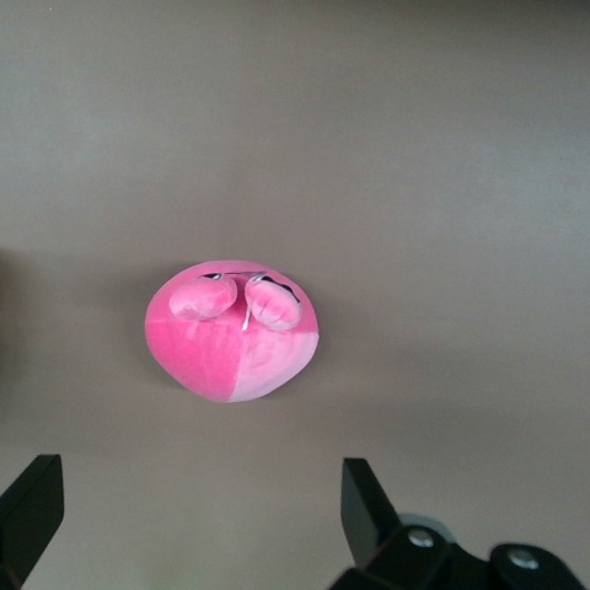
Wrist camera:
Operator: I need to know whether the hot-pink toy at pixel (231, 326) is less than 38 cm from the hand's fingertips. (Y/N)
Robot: Y.
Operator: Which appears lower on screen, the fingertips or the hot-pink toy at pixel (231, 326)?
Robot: The fingertips.
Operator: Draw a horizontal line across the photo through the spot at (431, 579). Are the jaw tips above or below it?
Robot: Above.
